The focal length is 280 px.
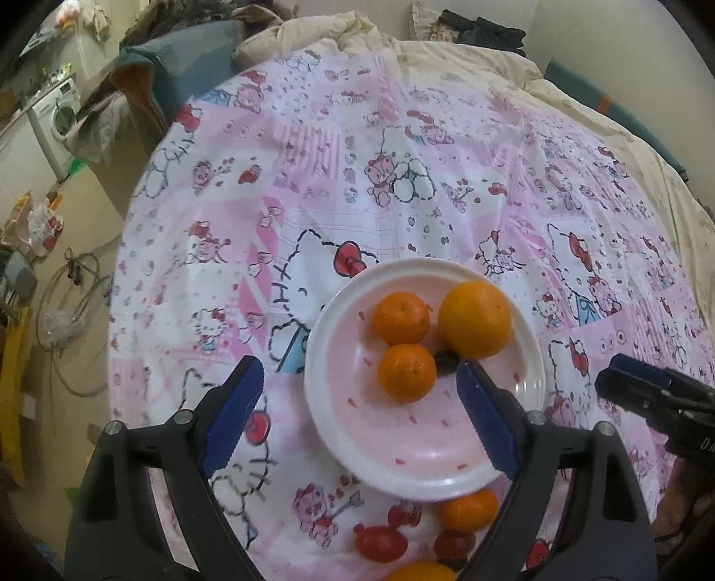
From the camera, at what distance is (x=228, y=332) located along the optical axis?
0.627 feet

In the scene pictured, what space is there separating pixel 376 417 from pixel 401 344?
6.0 cm

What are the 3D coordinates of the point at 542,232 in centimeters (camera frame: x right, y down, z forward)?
(23.3, -6.9, 29.0)

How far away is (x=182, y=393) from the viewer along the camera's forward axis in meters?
0.161

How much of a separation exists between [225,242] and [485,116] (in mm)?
537

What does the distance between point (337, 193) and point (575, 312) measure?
30.7cm

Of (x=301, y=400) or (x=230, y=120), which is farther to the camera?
(x=230, y=120)

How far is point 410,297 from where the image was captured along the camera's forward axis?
215mm

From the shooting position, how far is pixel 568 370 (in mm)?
200

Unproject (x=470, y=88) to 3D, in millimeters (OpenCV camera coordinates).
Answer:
(297, -528, 546)

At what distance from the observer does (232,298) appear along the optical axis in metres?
0.206

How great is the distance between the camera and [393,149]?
1.043ft

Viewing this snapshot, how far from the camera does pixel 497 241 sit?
27.3cm

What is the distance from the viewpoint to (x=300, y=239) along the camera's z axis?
0.832 ft

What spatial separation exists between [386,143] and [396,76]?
1.346 feet

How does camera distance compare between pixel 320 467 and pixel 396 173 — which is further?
pixel 396 173
